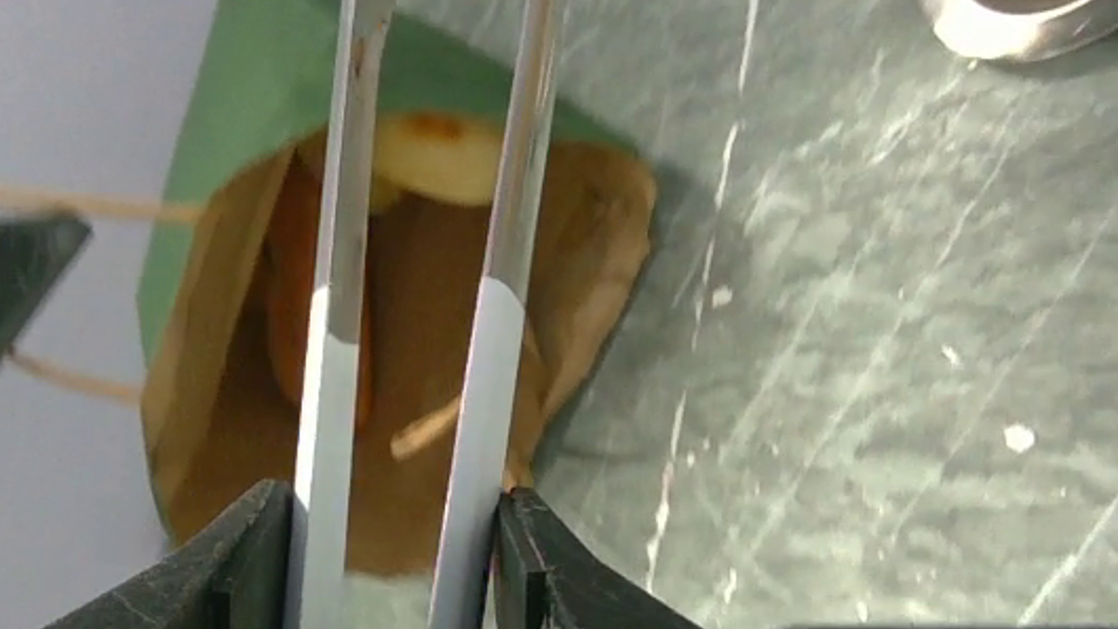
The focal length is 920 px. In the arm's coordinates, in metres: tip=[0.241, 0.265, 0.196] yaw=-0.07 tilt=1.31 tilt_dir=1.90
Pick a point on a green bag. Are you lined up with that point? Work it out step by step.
Green bag: pixel (220, 416)
Spot straight below the gripper: (971, 546)
Offset right in the image ~ -0.271 m
Offset up in the image ~ 0.069 m
Image right, in the arm's axes = (cos(yaw), sin(yaw)) = (cos(-0.07), sin(-0.07)) = (0.998, -0.070)
Image up, in the arm's axes = (-sin(yaw), cos(yaw)) = (0.070, 0.998)
Move = offset right * image right + offset up * image up = -0.271 * (0.998, -0.070) + 0.069 * (0.070, 0.998) = (-0.266, 0.088) m
Target = tip + move = (0.241, 0.265) + (-0.266, 0.088) = (-0.025, 0.353) m
Length of the move = sqrt((-0.266)**2 + 0.088**2) = 0.280 m
Lined up (within 0.02 m)? 0.280 >= 0.02, so no
